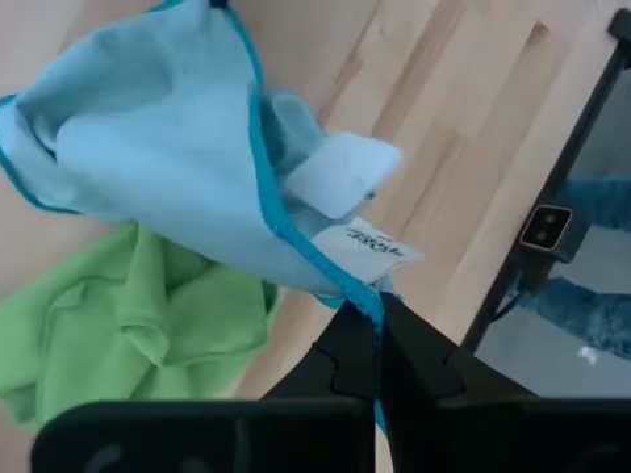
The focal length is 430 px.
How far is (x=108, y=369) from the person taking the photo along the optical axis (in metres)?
0.31

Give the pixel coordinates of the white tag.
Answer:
[362,243]

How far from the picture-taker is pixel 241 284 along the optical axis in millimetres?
340

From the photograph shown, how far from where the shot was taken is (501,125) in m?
0.40

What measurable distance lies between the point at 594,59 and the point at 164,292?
0.45 m

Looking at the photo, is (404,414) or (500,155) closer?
(404,414)

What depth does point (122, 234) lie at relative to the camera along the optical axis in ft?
1.07

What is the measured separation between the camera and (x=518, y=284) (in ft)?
1.32

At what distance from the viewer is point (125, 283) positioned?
0.988 feet

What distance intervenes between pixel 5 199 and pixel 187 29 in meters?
0.18

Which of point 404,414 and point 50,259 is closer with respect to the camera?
point 404,414

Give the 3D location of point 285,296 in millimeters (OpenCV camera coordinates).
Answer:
(-25, 52, 374)

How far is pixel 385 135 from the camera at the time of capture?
374 millimetres

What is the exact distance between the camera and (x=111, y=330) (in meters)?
0.32

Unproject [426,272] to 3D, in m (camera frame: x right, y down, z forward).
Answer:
(0.105, 0.034, 0.399)

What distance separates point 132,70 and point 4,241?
0.523ft

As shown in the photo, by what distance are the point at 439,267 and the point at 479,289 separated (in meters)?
0.05

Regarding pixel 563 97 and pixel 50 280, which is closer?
pixel 50 280
